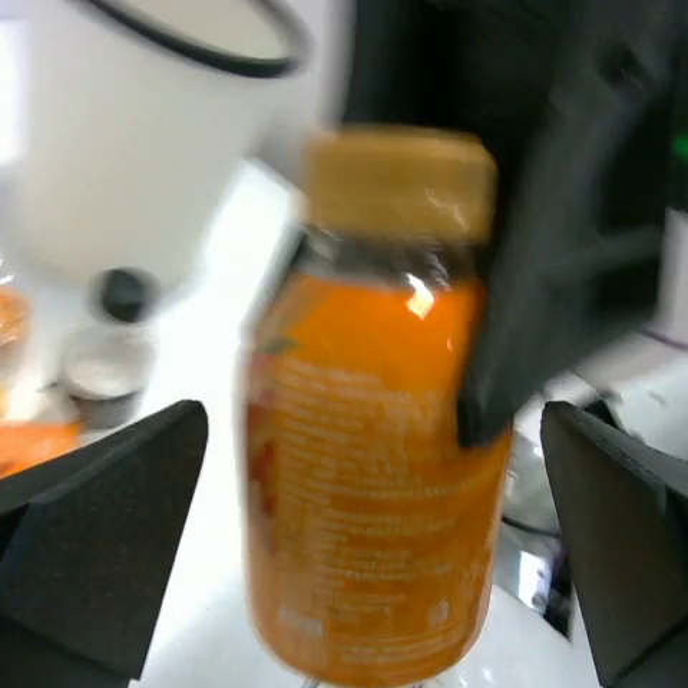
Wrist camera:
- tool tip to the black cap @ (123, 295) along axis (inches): 5.6
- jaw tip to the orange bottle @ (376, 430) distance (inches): 1.5
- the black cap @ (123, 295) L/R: left
